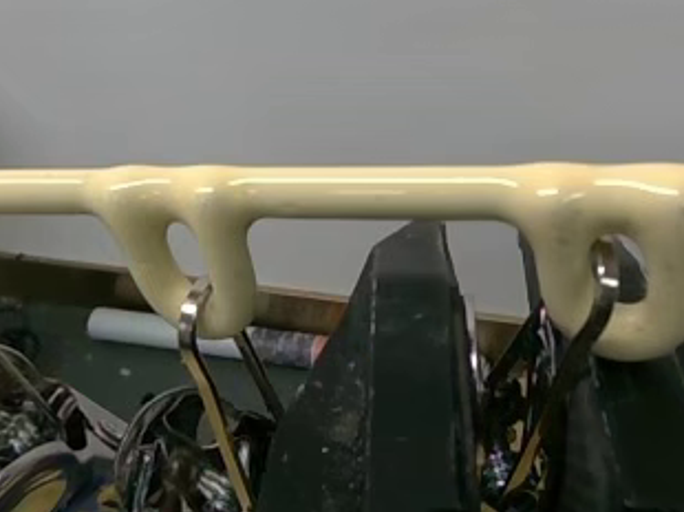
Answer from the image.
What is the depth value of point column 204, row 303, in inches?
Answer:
About 4 in
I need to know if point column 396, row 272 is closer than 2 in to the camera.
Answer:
No
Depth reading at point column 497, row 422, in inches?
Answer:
About 3 in
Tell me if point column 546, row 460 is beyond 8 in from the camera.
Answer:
No
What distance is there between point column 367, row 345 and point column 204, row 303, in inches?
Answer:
About 1 in
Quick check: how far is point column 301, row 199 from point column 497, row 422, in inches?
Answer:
About 1 in
